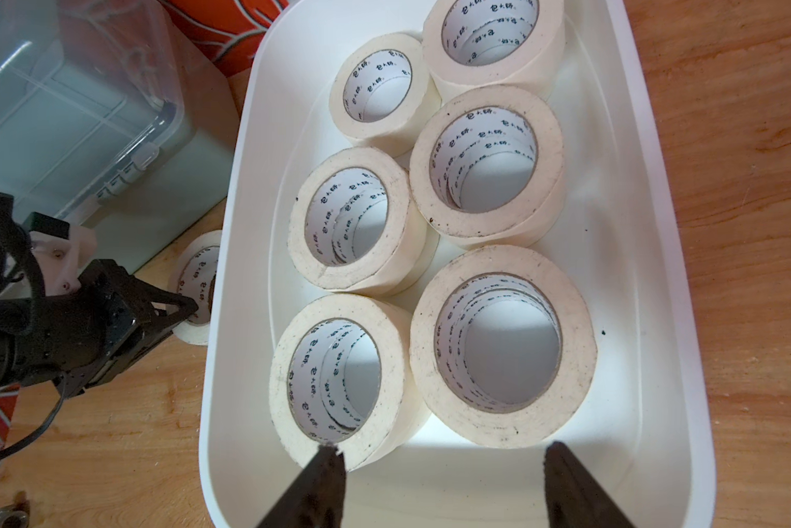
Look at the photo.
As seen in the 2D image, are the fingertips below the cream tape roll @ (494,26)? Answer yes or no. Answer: yes
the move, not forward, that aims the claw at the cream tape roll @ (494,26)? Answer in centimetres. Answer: right: 4.7 and up: 13.0
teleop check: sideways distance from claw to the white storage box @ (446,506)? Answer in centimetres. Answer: right: 0.2
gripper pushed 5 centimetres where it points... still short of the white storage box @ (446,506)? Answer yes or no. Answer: yes
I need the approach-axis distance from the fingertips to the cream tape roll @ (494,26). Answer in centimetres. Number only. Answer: 33.5
